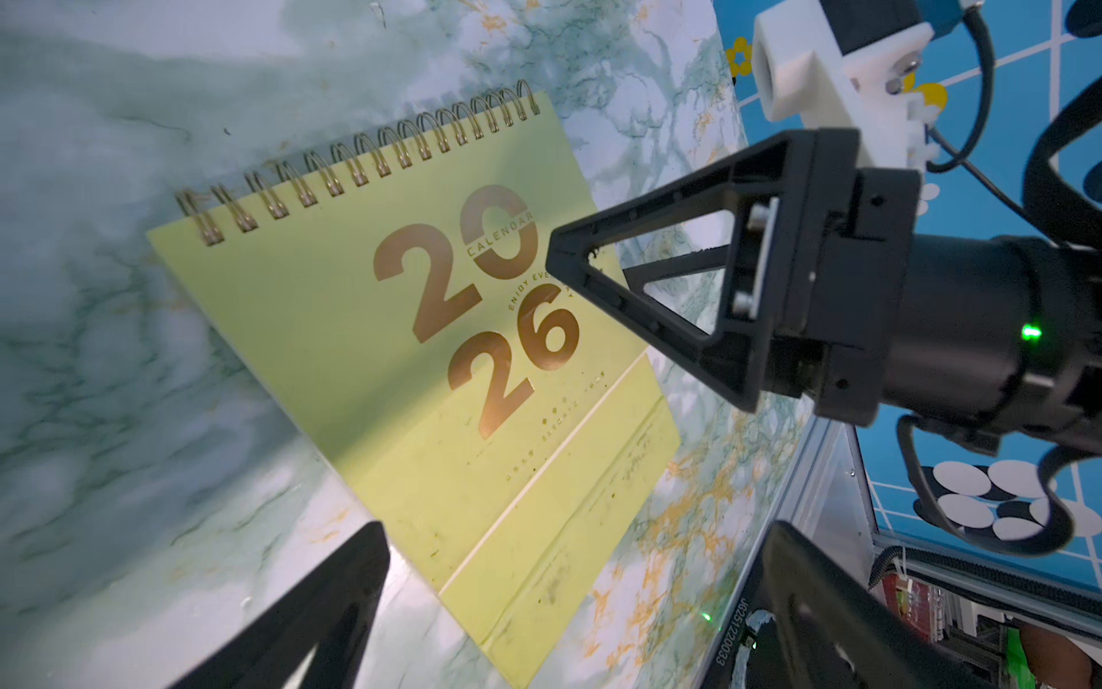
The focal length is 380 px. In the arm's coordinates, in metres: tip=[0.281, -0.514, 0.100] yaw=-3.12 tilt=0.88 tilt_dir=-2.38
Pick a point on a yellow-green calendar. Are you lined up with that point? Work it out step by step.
Yellow-green calendar: pixel (476, 398)
Going straight down, the gripper lands at: (441, 473)
Error right in the image ≈ 0.014 m
Error up in the image ≈ 0.027 m
Image right, in the arm's axes = (cos(yaw), sin(yaw)) = (cos(-3.12), sin(-3.12)) = (-1.000, -0.022)
Image up, in the arm's axes = (-sin(yaw), cos(yaw)) = (0.022, -1.000)
Move = error right × image right + error up × image up = 0.014 × (-1.000, -0.022) + 0.027 × (0.022, -1.000) = (-0.013, -0.027) m
Target = tip + move = (0.281, -0.514) + (-0.013, -0.027) = (0.268, -0.541) m
Length of the move = √((-0.013)² + (-0.027)²) = 0.030 m
Lined up (within 0.02 m)? 0.030 ≥ 0.02, so no
